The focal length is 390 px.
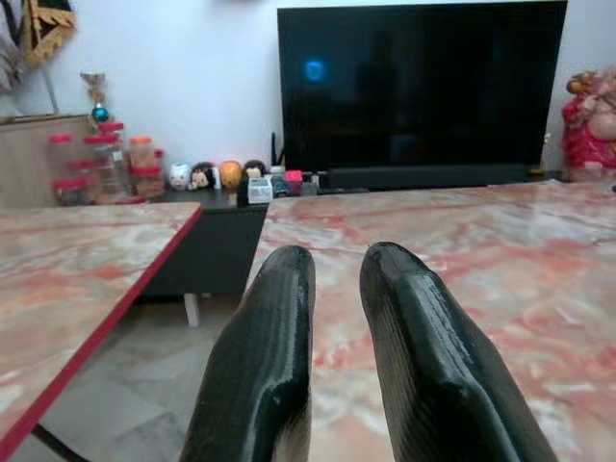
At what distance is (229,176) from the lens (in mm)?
1611

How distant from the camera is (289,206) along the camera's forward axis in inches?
32.34

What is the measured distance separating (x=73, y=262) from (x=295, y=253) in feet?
2.00

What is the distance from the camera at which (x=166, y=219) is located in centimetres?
77.6

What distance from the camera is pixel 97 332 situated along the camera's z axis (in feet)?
1.37

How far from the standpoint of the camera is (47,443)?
0.80m

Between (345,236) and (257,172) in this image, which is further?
(257,172)

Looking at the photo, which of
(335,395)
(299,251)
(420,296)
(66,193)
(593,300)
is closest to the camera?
(420,296)

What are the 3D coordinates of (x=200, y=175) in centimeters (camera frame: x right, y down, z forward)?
(-45.8, -23.7, 160.9)

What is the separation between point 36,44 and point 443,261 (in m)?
1.72

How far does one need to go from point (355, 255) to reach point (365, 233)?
0.295ft

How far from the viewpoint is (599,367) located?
0.32 meters

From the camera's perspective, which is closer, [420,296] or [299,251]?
[420,296]

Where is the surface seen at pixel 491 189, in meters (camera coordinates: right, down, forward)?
(0.407, -0.101, 0.888)

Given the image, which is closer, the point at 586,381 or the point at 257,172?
the point at 586,381

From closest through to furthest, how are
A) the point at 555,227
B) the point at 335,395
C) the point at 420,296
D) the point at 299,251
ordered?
the point at 420,296 → the point at 299,251 → the point at 335,395 → the point at 555,227

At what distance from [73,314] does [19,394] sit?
13.1 cm

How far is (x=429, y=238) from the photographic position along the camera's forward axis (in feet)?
1.99

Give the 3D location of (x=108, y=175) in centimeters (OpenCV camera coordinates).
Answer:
(-76.4, -21.6, 145.9)

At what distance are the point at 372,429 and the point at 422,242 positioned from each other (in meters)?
0.36

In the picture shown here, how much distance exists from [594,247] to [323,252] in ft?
1.24

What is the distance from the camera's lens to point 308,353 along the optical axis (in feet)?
0.22

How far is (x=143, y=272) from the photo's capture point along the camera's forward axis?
0.54 meters
